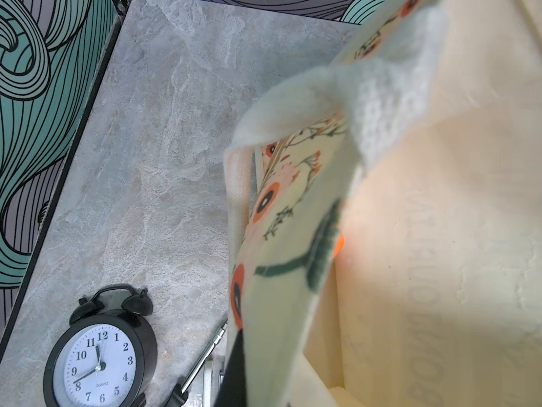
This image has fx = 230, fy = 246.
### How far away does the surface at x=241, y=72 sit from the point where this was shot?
404 mm

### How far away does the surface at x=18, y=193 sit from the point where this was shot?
291 mm

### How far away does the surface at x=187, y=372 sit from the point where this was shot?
265 mm

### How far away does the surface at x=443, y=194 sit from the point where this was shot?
230 mm

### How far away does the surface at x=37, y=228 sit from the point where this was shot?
325 mm

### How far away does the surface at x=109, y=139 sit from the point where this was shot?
336 mm

